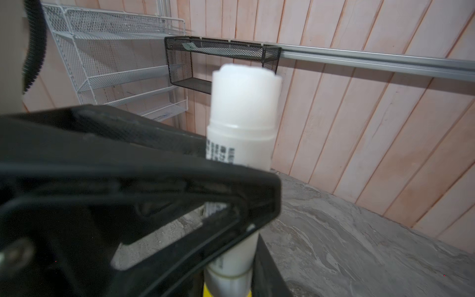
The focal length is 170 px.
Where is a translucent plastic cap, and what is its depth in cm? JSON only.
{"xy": [246, 88], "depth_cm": 5.0}
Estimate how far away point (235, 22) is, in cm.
52.5
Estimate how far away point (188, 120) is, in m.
0.817
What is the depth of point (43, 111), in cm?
5.8
